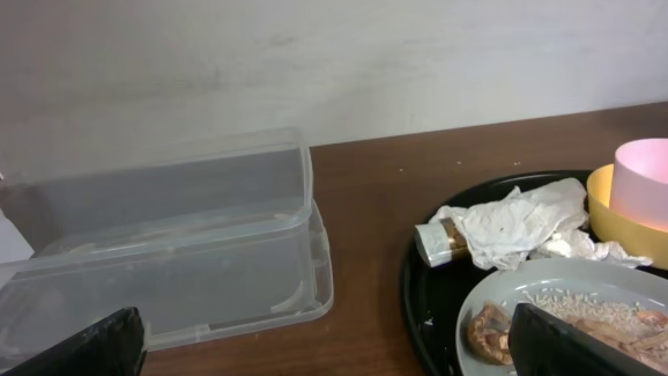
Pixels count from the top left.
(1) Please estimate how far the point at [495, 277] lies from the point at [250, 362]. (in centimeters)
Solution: ~20.2 centimetres
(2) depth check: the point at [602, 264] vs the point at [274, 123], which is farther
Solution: The point at [274, 123]
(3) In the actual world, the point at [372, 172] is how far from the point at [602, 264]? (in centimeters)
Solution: ~29.3 centimetres
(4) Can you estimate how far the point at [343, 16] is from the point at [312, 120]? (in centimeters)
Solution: ~16.0 centimetres
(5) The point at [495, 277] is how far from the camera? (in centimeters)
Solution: ~29.6 centimetres
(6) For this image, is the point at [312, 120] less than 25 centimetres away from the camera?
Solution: No
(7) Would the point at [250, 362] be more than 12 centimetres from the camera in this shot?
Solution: Yes
